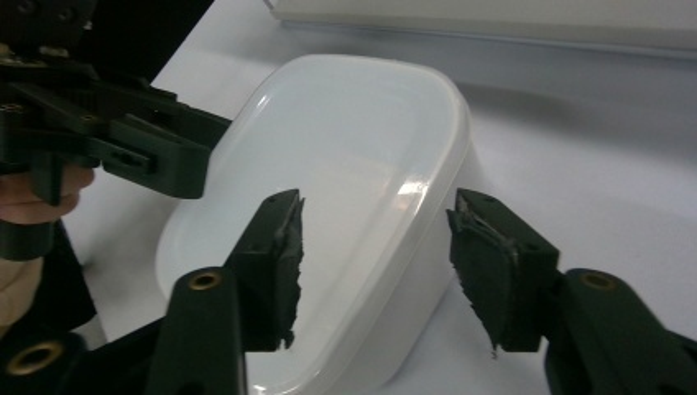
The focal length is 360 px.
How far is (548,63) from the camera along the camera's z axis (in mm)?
173

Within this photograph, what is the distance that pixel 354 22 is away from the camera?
253 millimetres

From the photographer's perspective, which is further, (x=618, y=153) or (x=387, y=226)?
(x=618, y=153)

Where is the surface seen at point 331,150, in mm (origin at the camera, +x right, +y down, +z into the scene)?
(-6, -17, 131)

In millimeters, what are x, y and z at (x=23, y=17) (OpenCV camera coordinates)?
(-151, -84, 166)

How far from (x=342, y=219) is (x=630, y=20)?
145 millimetres

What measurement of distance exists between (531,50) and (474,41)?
0.033 metres

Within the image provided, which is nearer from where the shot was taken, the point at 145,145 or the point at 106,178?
the point at 145,145

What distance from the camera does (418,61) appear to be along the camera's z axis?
0.218 m

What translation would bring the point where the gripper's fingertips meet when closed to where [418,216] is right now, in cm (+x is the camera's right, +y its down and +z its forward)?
(1.2, -0.1, -0.9)

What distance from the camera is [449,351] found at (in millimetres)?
144

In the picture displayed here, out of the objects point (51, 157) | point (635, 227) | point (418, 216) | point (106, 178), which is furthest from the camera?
point (106, 178)

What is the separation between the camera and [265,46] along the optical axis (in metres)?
0.323

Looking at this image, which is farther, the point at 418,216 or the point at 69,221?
the point at 69,221

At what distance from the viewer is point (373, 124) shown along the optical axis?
125mm

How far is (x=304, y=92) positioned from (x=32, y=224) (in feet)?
0.579

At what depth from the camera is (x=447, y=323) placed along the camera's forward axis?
148 millimetres

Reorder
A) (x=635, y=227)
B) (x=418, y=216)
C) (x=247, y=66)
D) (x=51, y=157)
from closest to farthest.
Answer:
(x=418, y=216), (x=635, y=227), (x=51, y=157), (x=247, y=66)

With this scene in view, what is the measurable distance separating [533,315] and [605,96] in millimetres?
135

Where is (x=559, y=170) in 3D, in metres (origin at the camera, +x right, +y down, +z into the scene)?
(0.089, -0.011, 0.150)

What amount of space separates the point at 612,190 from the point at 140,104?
22.2 cm

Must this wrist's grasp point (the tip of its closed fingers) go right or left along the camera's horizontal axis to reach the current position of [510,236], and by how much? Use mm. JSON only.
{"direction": "right", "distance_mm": 22}

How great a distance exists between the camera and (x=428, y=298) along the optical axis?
15.2 cm

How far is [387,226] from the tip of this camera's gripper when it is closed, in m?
0.008

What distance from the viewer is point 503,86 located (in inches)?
7.10

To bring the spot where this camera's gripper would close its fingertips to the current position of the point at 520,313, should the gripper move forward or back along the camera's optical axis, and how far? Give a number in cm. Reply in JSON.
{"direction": "back", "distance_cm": 4.9}

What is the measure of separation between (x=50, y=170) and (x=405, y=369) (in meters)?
0.180
